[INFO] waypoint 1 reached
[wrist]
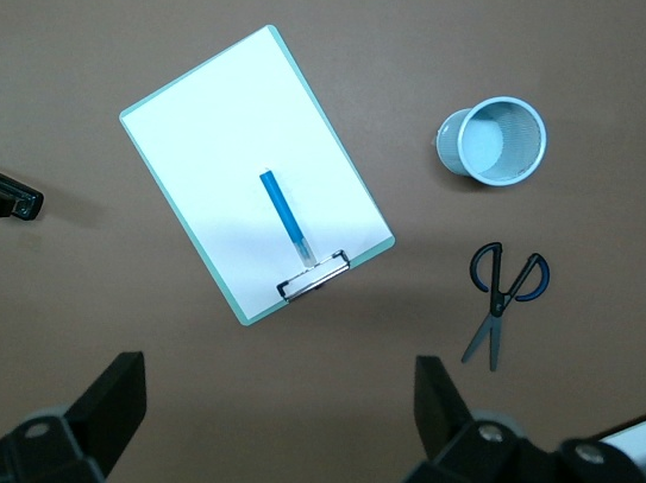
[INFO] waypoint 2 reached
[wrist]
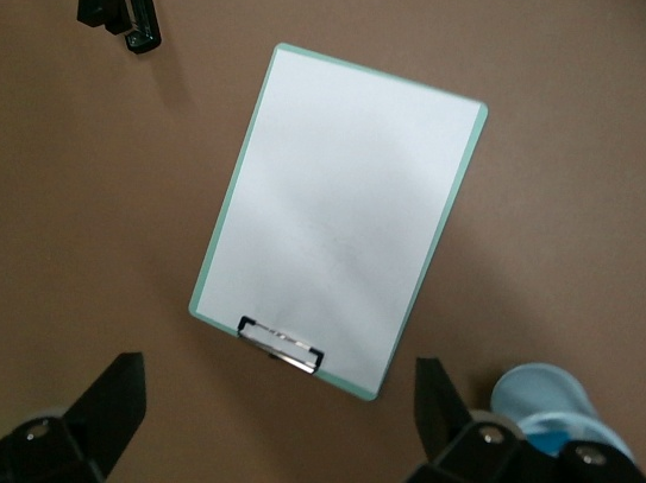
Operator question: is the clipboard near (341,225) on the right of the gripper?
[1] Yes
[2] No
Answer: 1
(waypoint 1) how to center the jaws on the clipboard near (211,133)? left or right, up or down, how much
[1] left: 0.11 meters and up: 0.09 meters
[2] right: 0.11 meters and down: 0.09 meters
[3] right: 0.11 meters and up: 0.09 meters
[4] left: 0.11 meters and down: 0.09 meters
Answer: 1
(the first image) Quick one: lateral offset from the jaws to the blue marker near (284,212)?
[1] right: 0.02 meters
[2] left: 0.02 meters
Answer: 2
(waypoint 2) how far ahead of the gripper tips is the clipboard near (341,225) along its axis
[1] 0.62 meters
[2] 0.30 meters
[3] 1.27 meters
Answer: 2
